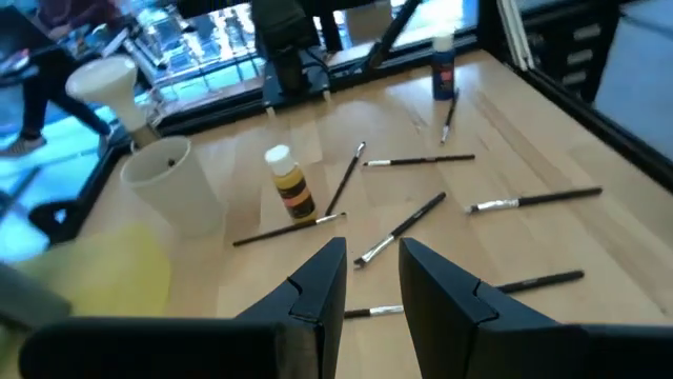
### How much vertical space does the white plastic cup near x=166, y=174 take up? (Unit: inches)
4.3

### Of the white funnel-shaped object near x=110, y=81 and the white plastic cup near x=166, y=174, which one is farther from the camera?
white funnel-shaped object

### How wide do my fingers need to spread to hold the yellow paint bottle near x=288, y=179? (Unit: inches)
1.2

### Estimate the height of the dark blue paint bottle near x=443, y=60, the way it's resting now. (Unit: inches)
3.8

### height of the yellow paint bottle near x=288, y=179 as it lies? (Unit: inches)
3.9

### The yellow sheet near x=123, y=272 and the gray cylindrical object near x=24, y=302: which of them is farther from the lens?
yellow sheet

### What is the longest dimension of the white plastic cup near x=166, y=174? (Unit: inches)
4.9

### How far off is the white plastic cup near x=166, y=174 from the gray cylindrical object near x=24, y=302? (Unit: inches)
7.8

